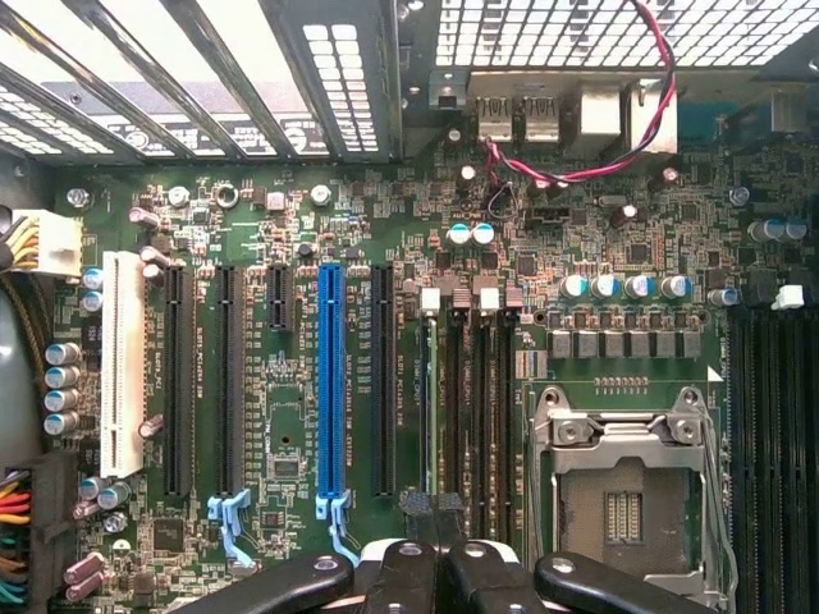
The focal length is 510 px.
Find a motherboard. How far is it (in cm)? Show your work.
Position in the image: (337, 348)
Edges: (77, 381), (730, 371)
Apparent size = √((730 - 77)² + (381 - 371)²) = 653 px
Actual size ≈ 26.6 cm
Distance from the camera = focal length · actual size / apparent size = 510 · 26.6 / 653 = 20.8 cm
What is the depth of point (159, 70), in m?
0.133
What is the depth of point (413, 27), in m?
0.144
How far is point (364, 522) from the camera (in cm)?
20.2
